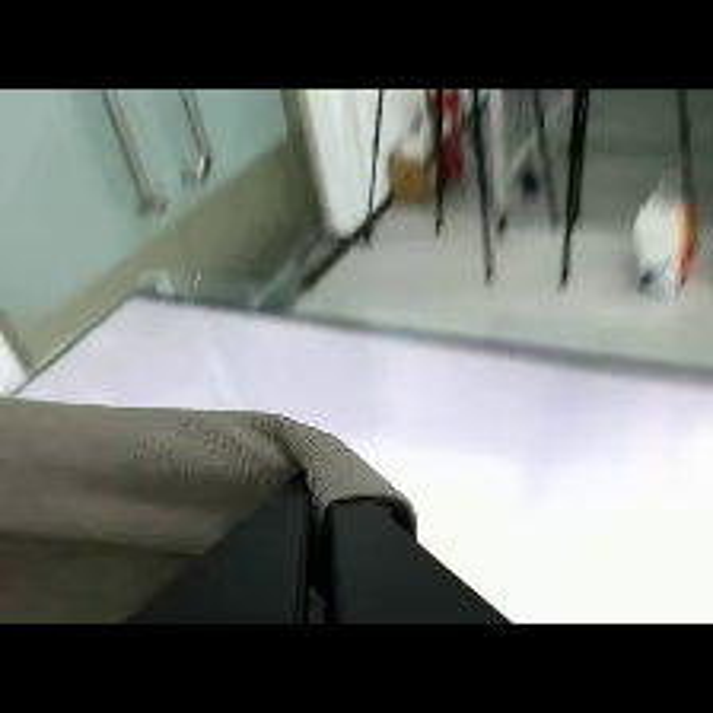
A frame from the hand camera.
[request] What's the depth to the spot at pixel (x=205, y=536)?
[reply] I'd say 0.235 m.
